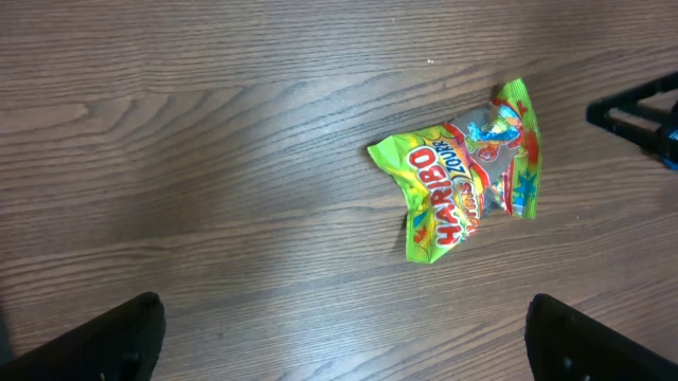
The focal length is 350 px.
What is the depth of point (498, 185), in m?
0.348
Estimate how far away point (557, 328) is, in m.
0.073
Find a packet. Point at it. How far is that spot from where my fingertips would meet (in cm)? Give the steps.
Where the fingertips would meet: pixel (337, 313), depth: about 9.5 cm
Packet: pixel (460, 163), depth: about 32.6 cm
Ahead = object depth - fingertip depth = 32.6 - 9.5 = 23.1 cm
Right of the fingertips: about 11.4 cm
Down from the fingertips: about -6.1 cm
Distance = sqrt(ahead^2 + right^2 + down^2) = sqrt(23.1^2 + 11.4^2 + (-6.1)^2) = 26.5 cm
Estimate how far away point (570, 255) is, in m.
0.399
